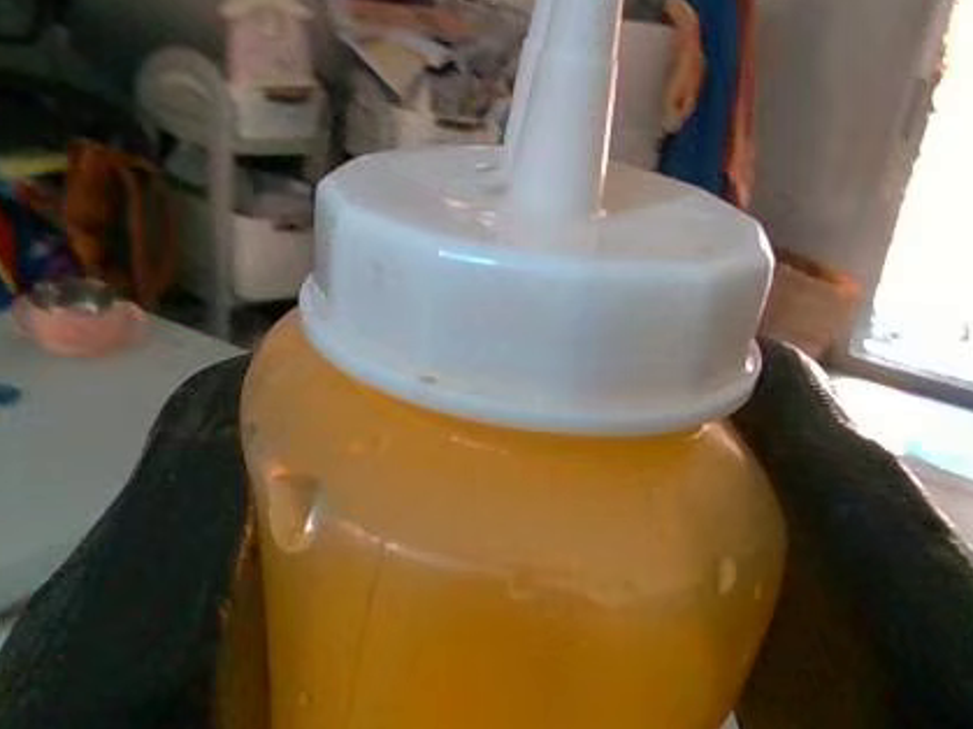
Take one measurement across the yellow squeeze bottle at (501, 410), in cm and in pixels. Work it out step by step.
True size ≈ 3.4 cm
Edges: (244, 416), (734, 406)
Size in the image = √((734 − 244)² + (416 − 406)²) = 490 px
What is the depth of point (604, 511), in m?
0.061
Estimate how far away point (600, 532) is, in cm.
6.0
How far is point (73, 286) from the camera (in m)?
1.185
